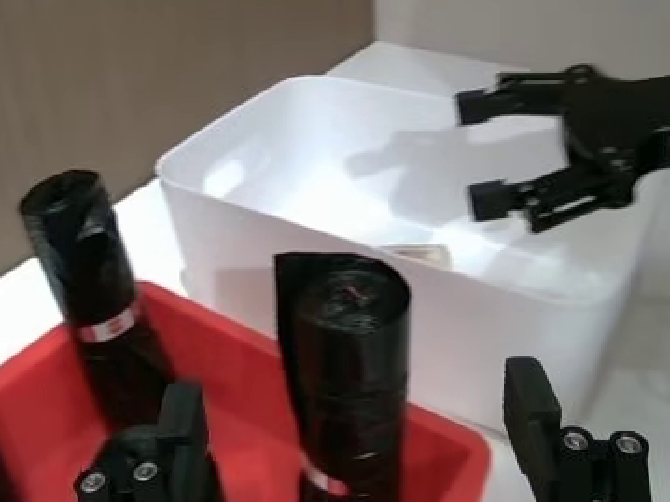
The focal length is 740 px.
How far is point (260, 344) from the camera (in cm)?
39.7
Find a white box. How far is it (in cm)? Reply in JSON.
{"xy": [327, 163], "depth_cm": 63.1}
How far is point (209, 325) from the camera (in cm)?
41.4
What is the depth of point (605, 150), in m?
0.340
